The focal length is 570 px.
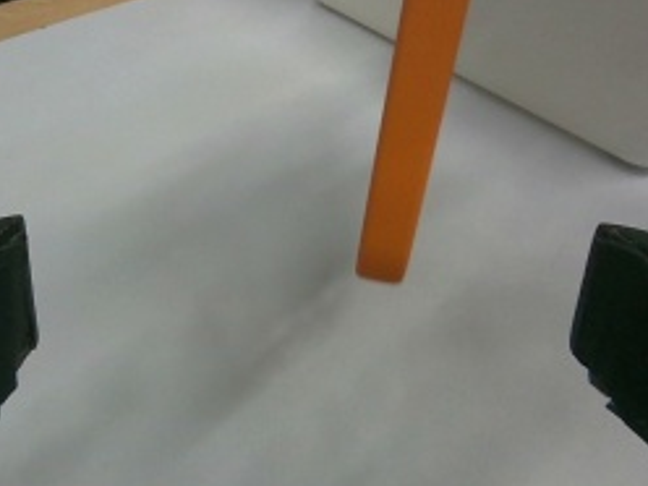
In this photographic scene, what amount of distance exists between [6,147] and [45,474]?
180 millimetres

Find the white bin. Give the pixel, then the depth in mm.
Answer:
(612, 27), 296 mm

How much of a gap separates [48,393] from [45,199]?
4.07 inches

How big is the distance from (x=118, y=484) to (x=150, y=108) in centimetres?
21.0

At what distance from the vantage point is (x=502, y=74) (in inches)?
13.71

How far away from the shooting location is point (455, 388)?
0.727 feet

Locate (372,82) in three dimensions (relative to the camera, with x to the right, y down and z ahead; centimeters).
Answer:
(2.9, -10.1, 35.9)

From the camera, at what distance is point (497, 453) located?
207 millimetres

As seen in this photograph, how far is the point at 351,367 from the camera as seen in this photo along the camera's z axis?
22.1cm

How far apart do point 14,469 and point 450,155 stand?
0.253 metres

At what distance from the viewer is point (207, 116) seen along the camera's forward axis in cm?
31.7

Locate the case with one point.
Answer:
(419, 92)

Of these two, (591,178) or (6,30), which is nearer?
(591,178)

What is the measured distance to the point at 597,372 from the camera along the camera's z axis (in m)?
0.094

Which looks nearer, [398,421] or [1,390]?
[1,390]

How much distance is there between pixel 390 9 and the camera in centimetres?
37.9

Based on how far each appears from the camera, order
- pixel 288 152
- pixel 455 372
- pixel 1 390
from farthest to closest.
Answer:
1. pixel 288 152
2. pixel 455 372
3. pixel 1 390

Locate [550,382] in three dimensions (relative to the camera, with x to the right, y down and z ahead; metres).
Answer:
(0.085, 0.053, 0.230)

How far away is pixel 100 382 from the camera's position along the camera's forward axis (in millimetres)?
200
